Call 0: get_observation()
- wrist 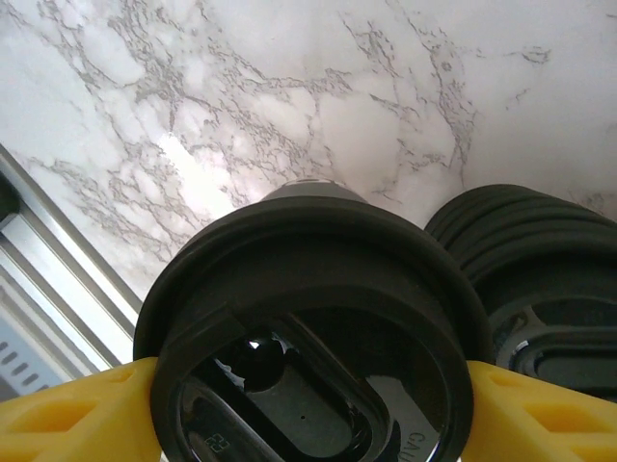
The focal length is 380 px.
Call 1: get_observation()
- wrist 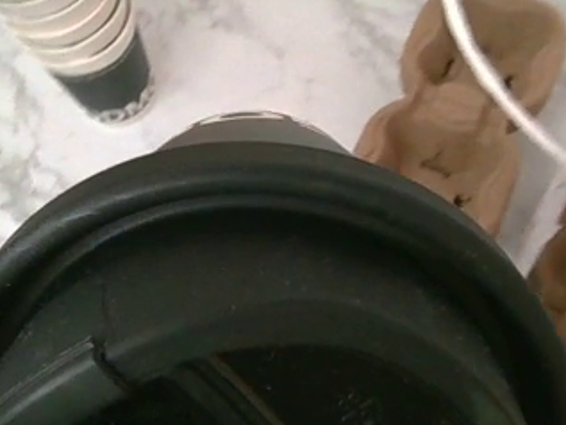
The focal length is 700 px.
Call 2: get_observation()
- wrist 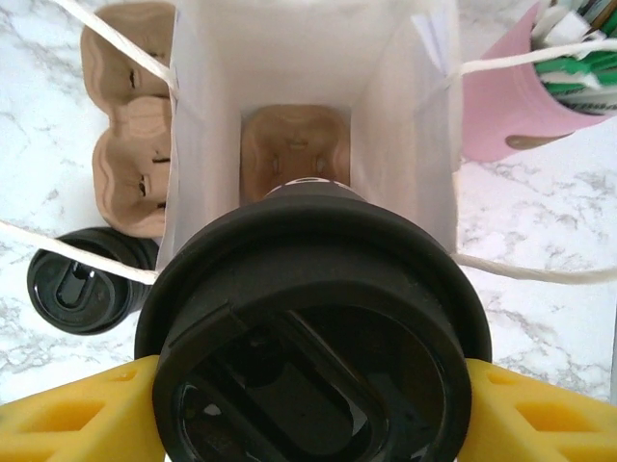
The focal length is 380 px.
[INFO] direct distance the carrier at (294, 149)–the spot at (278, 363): 13.5in
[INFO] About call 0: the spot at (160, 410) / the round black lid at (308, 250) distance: 1.8in
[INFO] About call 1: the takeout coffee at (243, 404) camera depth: 3.0in
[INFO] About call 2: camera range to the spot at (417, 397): 3.1in
